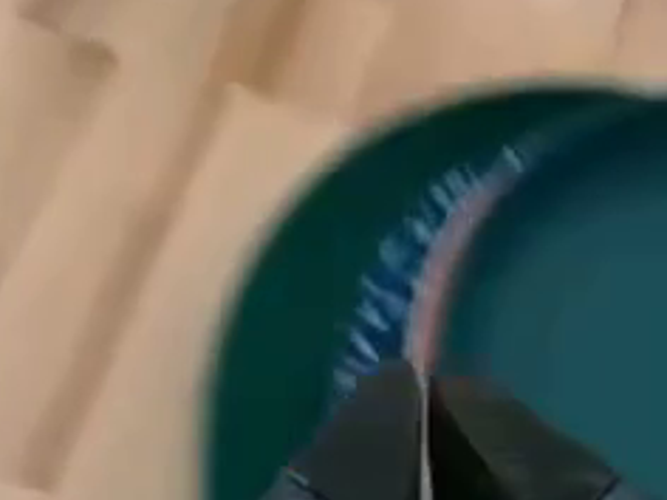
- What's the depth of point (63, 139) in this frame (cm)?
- ~31.4 cm
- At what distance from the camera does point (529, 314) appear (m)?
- ~0.246 m
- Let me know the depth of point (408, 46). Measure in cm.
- ~35.6 cm
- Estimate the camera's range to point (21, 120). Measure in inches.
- ~12.4 in
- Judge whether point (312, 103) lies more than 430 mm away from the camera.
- nope
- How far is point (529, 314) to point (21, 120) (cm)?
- ~18.5 cm
